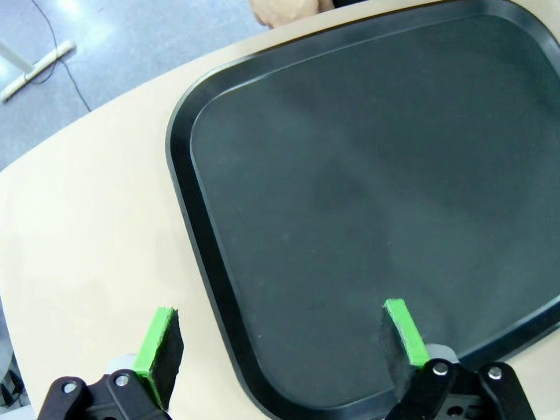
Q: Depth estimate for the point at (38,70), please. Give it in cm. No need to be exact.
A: 136 centimetres
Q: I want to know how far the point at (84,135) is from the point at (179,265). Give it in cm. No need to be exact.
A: 14 centimetres
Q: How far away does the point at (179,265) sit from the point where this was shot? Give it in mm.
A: 240 millimetres
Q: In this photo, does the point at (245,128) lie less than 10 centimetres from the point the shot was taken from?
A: no
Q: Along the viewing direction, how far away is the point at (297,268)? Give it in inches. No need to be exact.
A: 9 inches
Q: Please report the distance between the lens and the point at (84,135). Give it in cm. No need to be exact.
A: 27 centimetres
